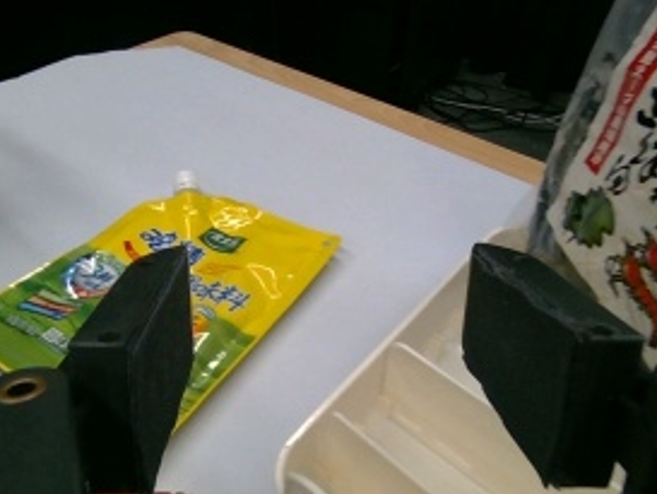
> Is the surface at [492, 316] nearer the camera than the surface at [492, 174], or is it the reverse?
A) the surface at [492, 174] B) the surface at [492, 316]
B) the surface at [492, 316]
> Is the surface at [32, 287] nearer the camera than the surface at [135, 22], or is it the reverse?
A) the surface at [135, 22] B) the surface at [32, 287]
B) the surface at [32, 287]
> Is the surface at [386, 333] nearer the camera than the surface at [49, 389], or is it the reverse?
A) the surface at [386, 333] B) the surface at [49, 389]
B) the surface at [49, 389]
